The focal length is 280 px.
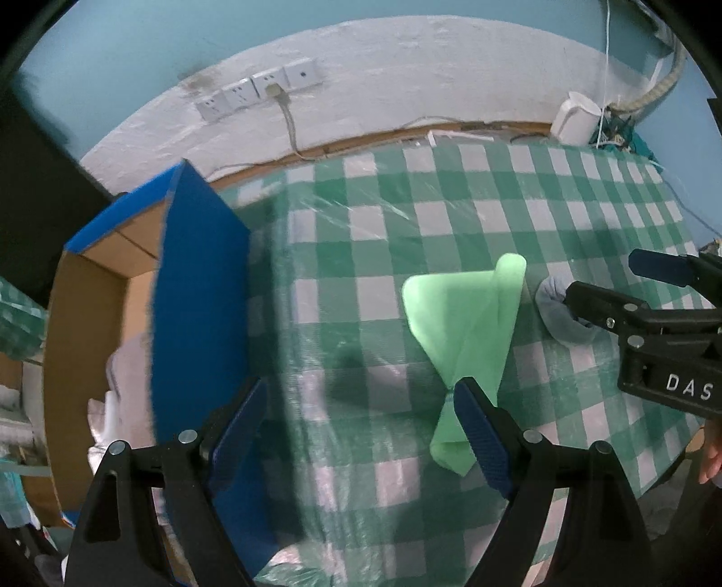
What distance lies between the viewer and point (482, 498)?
156 mm

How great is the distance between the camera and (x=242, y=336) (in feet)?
0.713

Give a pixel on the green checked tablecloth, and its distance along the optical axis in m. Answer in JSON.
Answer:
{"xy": [384, 217], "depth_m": 0.238}

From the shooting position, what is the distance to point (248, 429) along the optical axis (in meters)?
0.087

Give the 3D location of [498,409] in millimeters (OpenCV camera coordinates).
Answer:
(47, 36, 80)

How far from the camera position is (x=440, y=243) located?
230 mm

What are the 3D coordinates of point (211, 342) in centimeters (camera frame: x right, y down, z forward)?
(-10.0, 2.7, 16.7)

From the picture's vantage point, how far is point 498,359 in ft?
0.637

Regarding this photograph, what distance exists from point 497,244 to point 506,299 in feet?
0.182

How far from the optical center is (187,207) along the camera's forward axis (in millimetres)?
157

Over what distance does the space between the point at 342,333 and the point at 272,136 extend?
760 millimetres

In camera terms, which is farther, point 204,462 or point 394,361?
point 394,361

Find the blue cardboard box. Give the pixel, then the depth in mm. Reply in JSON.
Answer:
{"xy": [194, 307], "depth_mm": 155}

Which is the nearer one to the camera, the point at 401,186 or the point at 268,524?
the point at 268,524

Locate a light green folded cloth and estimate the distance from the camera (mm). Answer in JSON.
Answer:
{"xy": [469, 334], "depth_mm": 202}

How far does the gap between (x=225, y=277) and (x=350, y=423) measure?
147mm

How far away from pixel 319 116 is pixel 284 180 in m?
0.585

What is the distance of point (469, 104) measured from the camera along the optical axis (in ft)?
2.134

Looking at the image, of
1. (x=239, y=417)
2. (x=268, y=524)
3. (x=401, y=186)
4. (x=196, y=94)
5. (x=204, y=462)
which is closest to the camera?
(x=204, y=462)

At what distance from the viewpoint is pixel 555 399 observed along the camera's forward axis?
0.585ft
